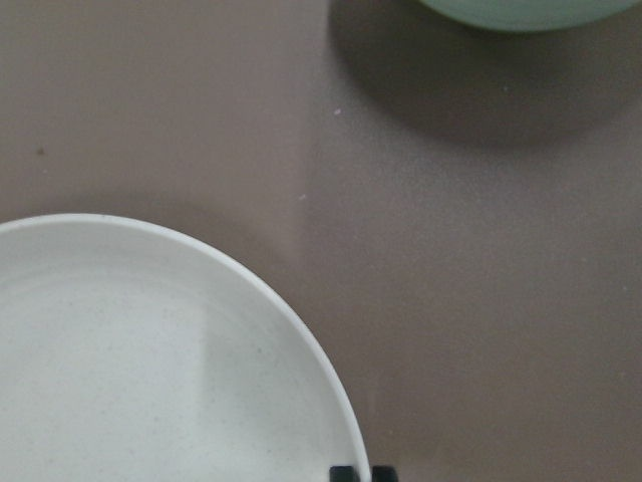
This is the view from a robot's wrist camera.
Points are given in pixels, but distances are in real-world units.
[request] Distance, point <449, 82> to point <559, 347>?
[reply] 10.3 centimeters
[request] Camera distance of point <525, 216>?
[reply] 16.5 centimeters
[request] How far from the camera would you say point <449, 82> is?
[reply] 17.6 centimeters
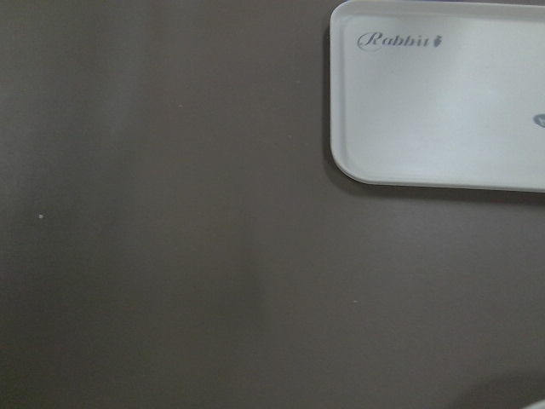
[request] Distance, point <481, 309> to point <387, 164>?
[reply] 13.7 centimeters
[request] Camera distance of point <387, 164>?
[reply] 34.5 centimeters
[request] How far from the camera would you say point <123, 387> is?
[reply] 28.0 centimeters
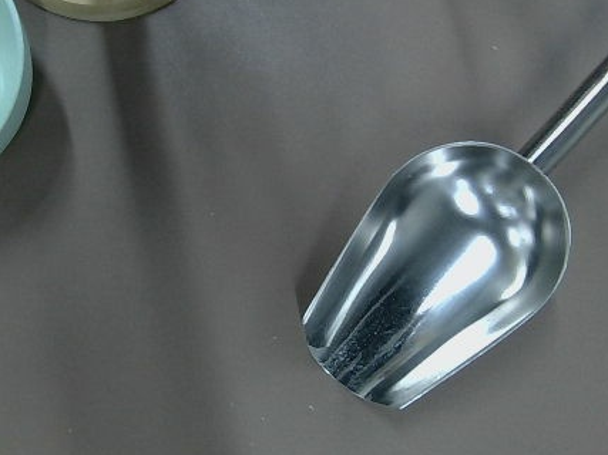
[request] Distance, point <564, 368> to point <360, 181>?
[reply] 15.1 centimeters
[request] Camera distance of point <61, 63>?
[reply] 37.7 centimeters
[request] How far from the camera would you say point <262, 0> is?
[reply] 38.3 centimeters
